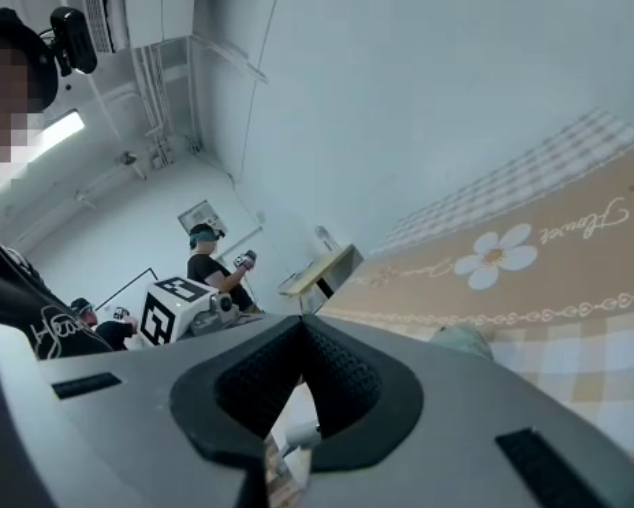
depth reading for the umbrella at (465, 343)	0.21 metres
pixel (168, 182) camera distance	2.36 metres
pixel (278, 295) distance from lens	2.75 metres
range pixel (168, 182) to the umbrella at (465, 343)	3.28 metres
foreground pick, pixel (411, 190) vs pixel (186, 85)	pixel (411, 190)
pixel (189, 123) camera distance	2.11 metres
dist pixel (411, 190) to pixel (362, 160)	0.32 metres
